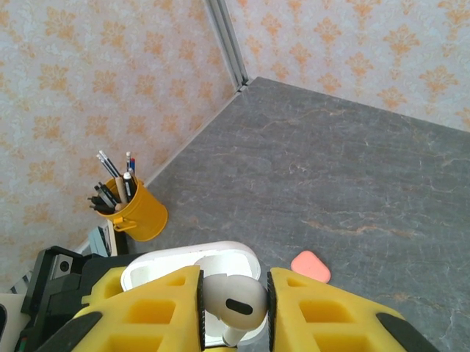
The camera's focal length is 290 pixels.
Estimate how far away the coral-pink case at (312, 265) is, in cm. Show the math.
True size ≈ 5.6 cm
Endpoints: (295, 258), (329, 273)
Apparent size = √((329 − 295)² + (273 − 258)²) = 37 px
Distance from the camera = focal length × true size / apparent size = 290 × 5.6 / 37 = 43.9 cm
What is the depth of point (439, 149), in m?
0.524
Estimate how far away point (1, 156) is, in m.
0.516
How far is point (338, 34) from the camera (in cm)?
56.1
